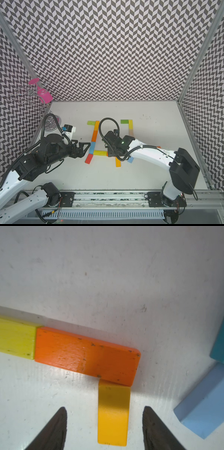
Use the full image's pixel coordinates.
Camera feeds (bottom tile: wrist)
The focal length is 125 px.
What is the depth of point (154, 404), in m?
0.121
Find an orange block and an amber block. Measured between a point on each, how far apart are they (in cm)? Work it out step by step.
Orange block: at (86, 354), depth ≈ 10.4 cm
Amber block: at (113, 412), depth ≈ 11.0 cm
Offset in the image plane ≈ 5.3 cm
Depth offset = 11.0 - 10.4 = 0.6 cm
Distance = sqrt(offset in the image plane^2 + depth offset^2) = sqrt(5.3^2 + 0.6^2) = 5.3 cm
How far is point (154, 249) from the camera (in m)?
0.093
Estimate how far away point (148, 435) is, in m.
0.080
